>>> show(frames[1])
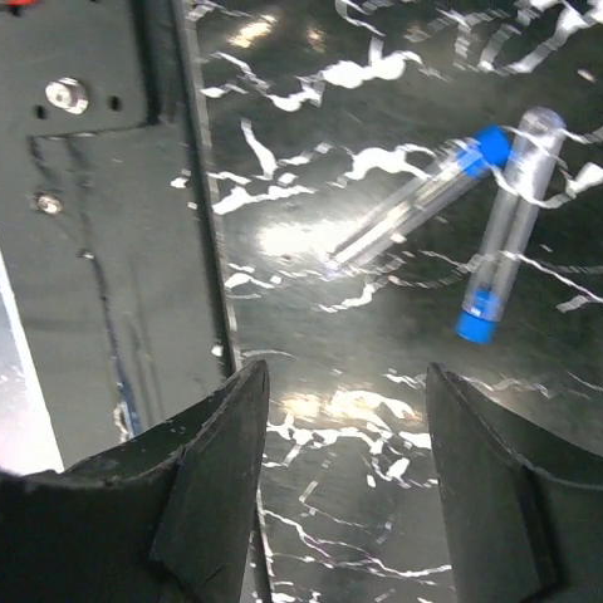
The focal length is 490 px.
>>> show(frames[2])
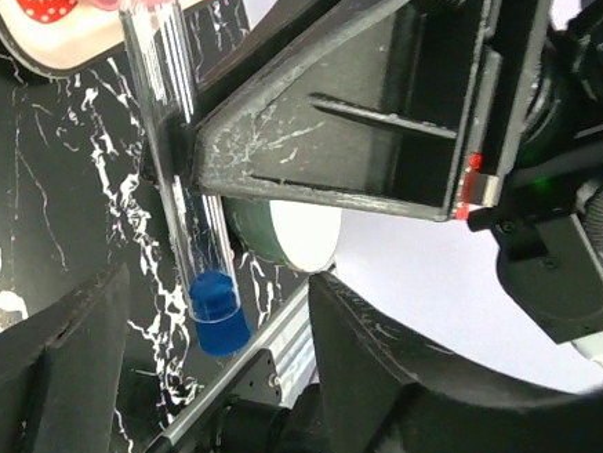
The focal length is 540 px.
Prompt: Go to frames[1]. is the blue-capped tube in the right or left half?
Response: right

